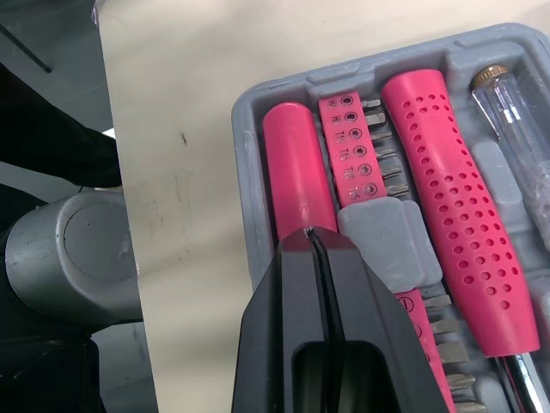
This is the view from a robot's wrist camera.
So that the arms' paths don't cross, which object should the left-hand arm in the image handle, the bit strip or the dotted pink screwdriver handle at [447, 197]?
the bit strip
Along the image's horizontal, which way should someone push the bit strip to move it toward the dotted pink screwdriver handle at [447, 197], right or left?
right
